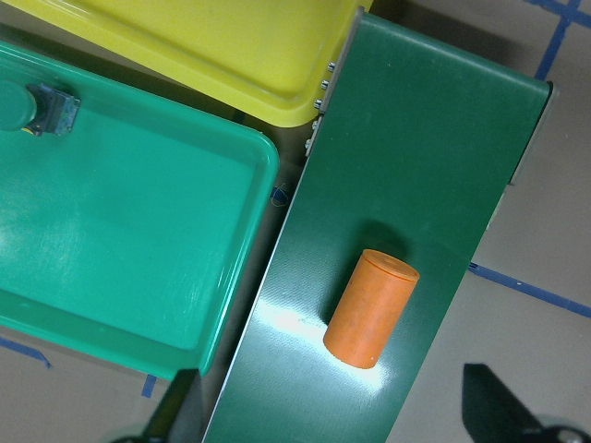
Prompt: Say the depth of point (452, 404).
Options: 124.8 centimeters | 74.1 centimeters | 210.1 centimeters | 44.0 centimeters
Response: 44.0 centimeters

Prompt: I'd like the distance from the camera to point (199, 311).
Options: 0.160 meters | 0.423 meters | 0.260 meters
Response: 0.423 meters

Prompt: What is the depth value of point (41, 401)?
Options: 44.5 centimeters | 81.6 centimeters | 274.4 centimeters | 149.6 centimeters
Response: 44.5 centimeters

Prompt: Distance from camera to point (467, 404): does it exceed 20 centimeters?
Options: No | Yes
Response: No

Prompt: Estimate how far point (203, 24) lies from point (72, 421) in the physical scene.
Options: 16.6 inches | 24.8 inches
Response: 16.6 inches

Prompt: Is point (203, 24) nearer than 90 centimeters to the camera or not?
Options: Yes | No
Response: Yes

